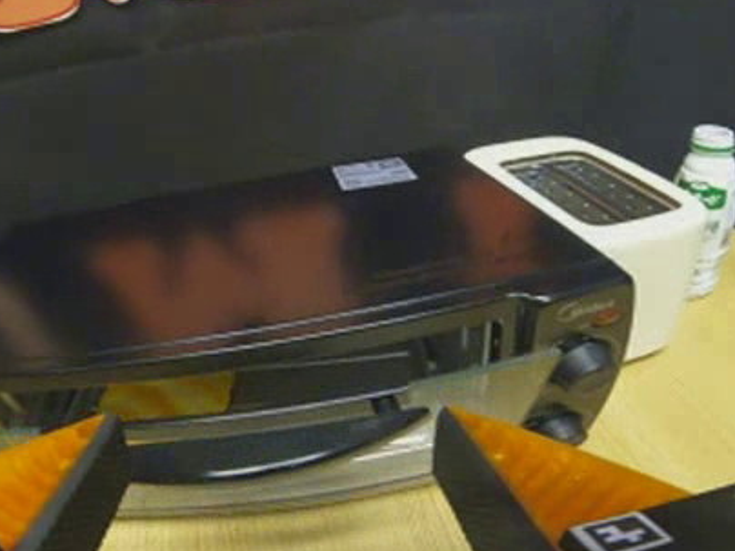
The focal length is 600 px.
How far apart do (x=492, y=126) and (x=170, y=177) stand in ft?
1.47

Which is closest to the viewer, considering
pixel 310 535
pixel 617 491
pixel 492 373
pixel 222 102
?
pixel 617 491

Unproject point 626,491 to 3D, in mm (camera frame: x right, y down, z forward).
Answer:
(55, 52, 107)

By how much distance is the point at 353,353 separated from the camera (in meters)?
0.26

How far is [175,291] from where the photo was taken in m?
0.30

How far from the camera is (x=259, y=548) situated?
335mm

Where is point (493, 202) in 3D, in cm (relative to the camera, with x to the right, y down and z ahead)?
(7.9, -5.0, 36.1)

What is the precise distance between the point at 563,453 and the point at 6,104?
0.78 meters

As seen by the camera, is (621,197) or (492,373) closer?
(492,373)

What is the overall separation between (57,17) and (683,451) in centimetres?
82.1

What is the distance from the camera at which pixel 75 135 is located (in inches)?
26.98

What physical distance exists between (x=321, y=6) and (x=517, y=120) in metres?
0.33

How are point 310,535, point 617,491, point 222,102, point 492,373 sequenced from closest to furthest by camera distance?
point 617,491, point 492,373, point 310,535, point 222,102

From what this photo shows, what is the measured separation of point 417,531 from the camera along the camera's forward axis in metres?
0.34

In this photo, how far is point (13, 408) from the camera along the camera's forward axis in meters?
0.25

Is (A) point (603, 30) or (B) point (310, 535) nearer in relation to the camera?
(B) point (310, 535)

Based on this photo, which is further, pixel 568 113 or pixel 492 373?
pixel 568 113

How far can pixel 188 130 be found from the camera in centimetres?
71.5

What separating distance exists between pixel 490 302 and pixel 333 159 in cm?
55.3

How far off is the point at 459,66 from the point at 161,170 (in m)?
0.43

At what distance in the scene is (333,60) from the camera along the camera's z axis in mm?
704

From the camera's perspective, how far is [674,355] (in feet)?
1.50

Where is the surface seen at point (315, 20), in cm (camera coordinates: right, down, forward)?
(-5.6, -35.9, 67.2)
